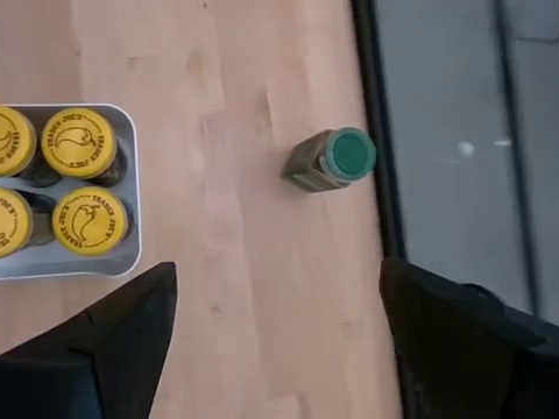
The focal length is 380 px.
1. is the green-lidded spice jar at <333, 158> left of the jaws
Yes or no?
No
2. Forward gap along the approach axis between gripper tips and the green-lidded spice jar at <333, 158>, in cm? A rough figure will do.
Roughly 21 cm
